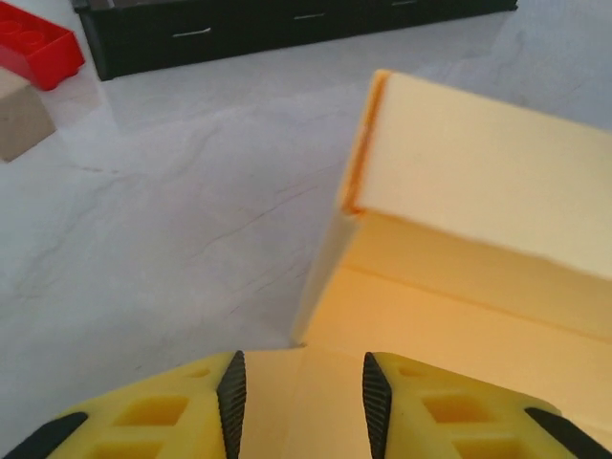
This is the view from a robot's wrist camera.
I'd like the distance from the camera to the point at x=137, y=131. Tell me briefly.

Around 0.204 meters.

Please report the distance between the lens and the point at x=518, y=228. Tell me briefly.

I'd estimate 0.068 meters.

How much deeper does the point at x=173, y=136 sit in the image than the point at x=468, y=231? Tell me briefly.

The gap is 0.139 meters.

Tell me the distance from the camera to the point at x=158, y=305. Tell me briefly.

About 0.153 meters from the camera.

From this vantage point, how far off is the point at x=103, y=299? Tell me briefly.

Its depth is about 0.152 meters.

How far away from the viewer does the point at x=248, y=225 sit? Tell me briefly.

Looks like 0.179 meters.

Quick check: how far is the point at x=468, y=231 from the point at x=103, y=299? Tell me briefly.

I'd say 0.142 meters.

